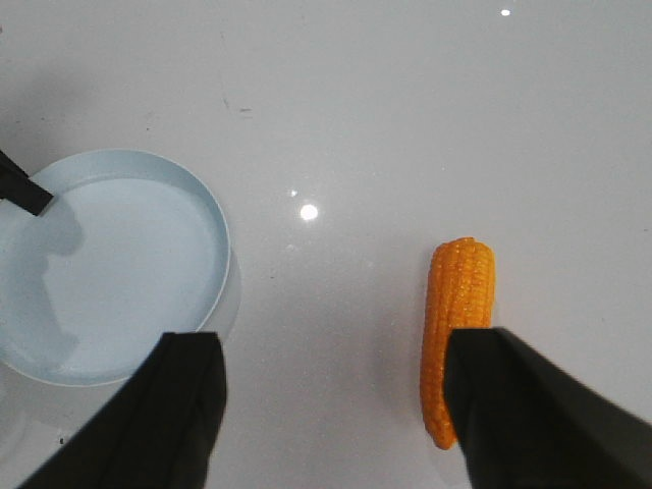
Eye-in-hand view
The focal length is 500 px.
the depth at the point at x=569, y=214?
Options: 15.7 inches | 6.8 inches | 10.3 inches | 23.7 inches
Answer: 15.7 inches
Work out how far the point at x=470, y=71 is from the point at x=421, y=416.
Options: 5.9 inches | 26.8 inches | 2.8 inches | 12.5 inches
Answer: 12.5 inches
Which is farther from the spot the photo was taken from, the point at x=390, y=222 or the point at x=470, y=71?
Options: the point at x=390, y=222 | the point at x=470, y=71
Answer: the point at x=470, y=71
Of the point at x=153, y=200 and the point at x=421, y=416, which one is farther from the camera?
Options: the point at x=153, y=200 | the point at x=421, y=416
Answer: the point at x=153, y=200
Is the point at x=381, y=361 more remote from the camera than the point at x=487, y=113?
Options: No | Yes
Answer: No
